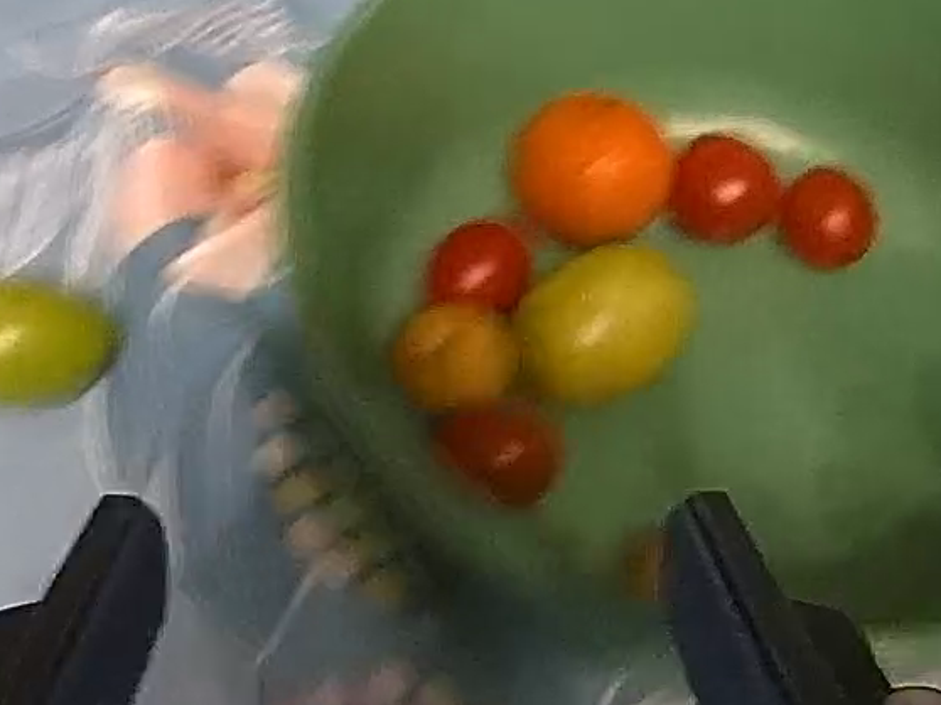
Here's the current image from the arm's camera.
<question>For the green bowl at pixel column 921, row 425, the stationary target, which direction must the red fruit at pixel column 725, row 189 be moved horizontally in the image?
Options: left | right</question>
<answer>right</answer>
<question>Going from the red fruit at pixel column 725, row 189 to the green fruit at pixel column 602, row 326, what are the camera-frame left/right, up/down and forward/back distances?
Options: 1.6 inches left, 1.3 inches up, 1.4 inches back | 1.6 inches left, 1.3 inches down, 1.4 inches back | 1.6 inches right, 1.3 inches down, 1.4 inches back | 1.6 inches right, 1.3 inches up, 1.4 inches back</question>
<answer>1.6 inches left, 1.3 inches down, 1.4 inches back</answer>
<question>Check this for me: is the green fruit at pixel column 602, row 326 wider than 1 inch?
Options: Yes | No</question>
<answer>Yes</answer>
